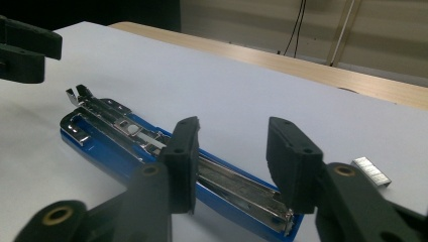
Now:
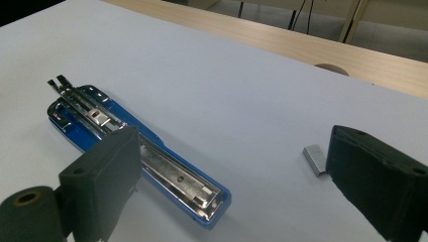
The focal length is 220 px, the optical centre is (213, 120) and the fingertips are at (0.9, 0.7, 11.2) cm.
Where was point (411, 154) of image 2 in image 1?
out of view
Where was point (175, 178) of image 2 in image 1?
[236, 189]
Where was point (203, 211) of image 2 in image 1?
[280, 224]
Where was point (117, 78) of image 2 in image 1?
[133, 94]
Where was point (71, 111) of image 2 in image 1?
[91, 122]
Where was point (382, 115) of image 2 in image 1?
[416, 130]
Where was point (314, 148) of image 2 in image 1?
[363, 161]
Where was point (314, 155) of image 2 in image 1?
[366, 168]
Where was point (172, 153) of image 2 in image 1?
[221, 162]
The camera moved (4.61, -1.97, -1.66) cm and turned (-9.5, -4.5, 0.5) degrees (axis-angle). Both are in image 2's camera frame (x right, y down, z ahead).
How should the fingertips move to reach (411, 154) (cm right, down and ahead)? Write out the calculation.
In image 1: out of view, so can't triangulate
Depth by eye ≈ 17.3 cm
Right of the camera = (x − centre x) × depth ÷ focal length = (411 − 213) × 17.3 ÷ 220 = 15.6 cm
Down from the camera = (y − centre y) × depth ÷ focal length = (154 − 120) × 17.3 ÷ 220 = 2.7 cm
Offset = (right, down, depth) − fingertips = (15.6, 2.7, 17.3) − (0.9, 0.7, 11.2) = (14.7, 2.0, 6.1) cm
Would closing now pinch that exact spot? no
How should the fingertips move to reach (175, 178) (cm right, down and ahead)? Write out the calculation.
In image 1: (236, 189)
Lens distortion: small
Corrected for the turn = (236, 189) rotated by (9.5, 4.5, -0.5) degrees = (253, 151)
Shift in x = 253 − 175 = 78 px
Pixels from centre = 253 − 213 = 40 px
Depth = (focal length × move right − pixels from centre × move ahead) ÷ shift = (220 × 4.61 − 40 × (-1.66)) ÷ 78 = (1014.2 − (-66.4)) ÷ 78 = 1080.6 ÷ 78 = 13.9 cm
Right of the camera = (x − centre x) × depth ÷ focal length = (175 − 213) × 13.9 ÷ 220 = -2.4 cm
Down from the camera = (y − centre y) × depth ÷ focal length = (178 − 120) × 13.9 ÷ 220 = 3.7 cm
Offset = (right, down, depth) − fingertips = (-2.4, 3.7, 13.9) − (0.9, 0.7, 11.2) = (-3.3, 3.0, 2.7) cm
Would closing now pinch that exact spot? no
